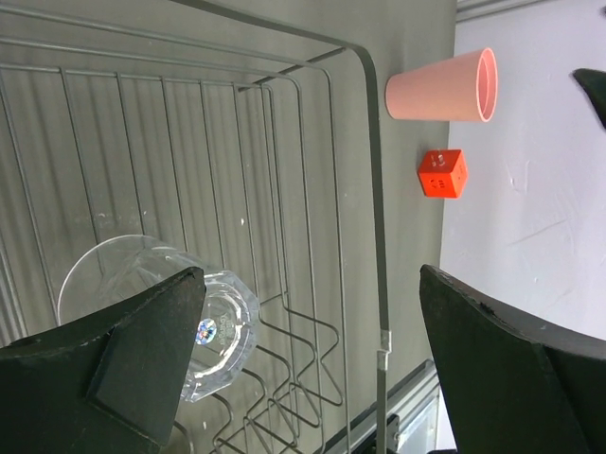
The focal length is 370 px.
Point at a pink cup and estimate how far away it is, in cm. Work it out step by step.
Position in the image: (455, 89)
Edges: (387, 85), (497, 85)
Size in pixels = 497 − 387 = 110 px
Physical size ≈ 14.3 cm
Distance from the camera = focal length × physical size / size in pixels = 370 × 14.3 / 110 = 48.1 cm
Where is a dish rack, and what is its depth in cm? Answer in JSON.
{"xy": [196, 144], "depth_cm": 29.6}
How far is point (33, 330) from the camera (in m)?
0.222
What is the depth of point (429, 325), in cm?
13.5
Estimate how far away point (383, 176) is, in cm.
53.5
